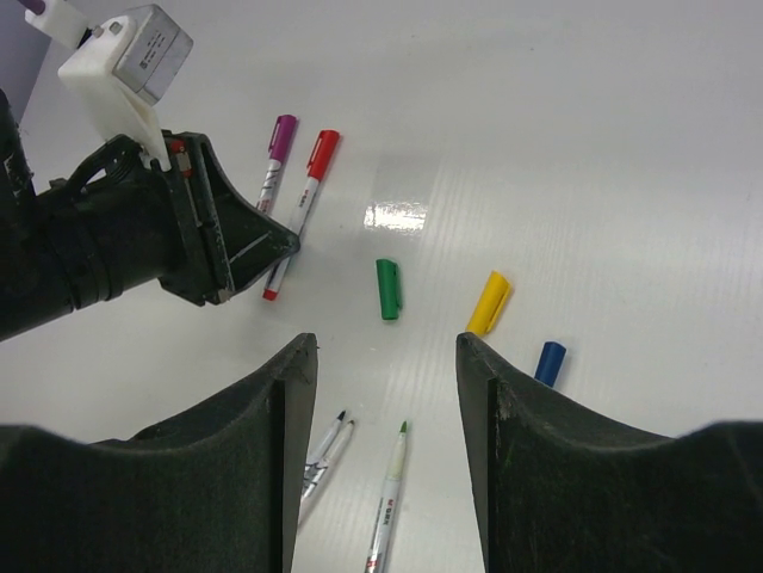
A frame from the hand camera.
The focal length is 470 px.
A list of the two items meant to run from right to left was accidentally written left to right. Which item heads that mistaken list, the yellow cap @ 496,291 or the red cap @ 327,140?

the red cap

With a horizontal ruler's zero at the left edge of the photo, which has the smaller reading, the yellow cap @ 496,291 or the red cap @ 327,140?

the red cap

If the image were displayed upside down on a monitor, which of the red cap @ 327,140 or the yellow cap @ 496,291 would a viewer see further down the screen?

the red cap

